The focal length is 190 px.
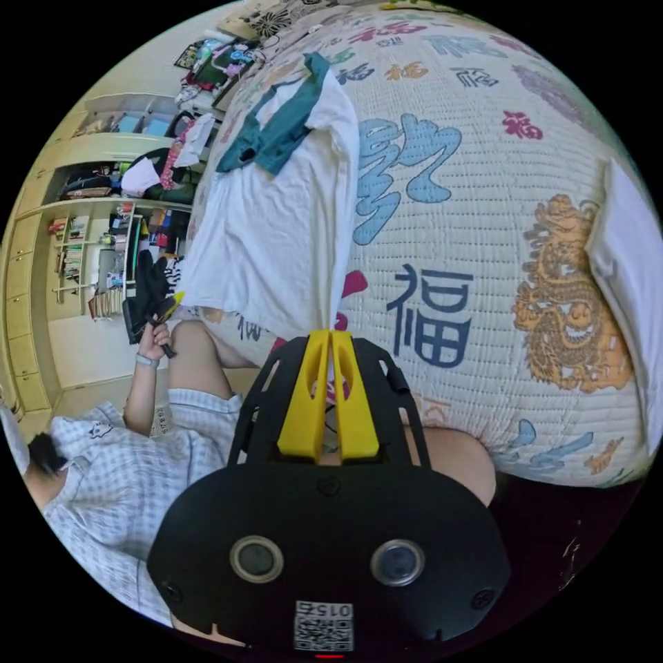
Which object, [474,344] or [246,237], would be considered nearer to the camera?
[474,344]

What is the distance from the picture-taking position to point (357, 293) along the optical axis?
0.720 feet

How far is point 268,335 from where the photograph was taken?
0.339 metres

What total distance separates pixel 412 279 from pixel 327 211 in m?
0.135

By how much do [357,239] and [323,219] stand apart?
5.6 cm

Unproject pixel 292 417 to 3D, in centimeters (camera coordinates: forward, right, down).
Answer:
(6.9, -1.5, 3.1)

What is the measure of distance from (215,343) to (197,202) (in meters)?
0.685

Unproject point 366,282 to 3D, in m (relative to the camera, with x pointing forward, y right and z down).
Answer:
(0.211, 0.037, -0.060)

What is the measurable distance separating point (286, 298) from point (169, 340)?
1.624 ft

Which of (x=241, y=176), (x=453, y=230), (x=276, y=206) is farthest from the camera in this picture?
(x=241, y=176)

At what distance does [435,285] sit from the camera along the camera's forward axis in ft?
0.547

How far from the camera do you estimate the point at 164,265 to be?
1.792ft

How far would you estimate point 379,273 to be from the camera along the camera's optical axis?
0.655 feet

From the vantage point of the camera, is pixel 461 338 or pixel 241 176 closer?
pixel 461 338

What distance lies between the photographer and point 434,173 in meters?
0.142

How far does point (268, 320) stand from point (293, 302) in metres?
0.073

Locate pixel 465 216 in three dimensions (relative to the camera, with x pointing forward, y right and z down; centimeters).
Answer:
(13.6, 12.4, -11.2)

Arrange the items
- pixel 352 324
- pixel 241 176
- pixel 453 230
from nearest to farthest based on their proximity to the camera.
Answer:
pixel 453 230
pixel 352 324
pixel 241 176

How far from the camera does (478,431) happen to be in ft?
0.524

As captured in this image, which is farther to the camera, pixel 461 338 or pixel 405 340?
pixel 405 340

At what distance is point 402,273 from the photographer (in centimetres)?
18.5

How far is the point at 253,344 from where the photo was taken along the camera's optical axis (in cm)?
38.0

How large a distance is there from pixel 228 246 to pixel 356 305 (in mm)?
358
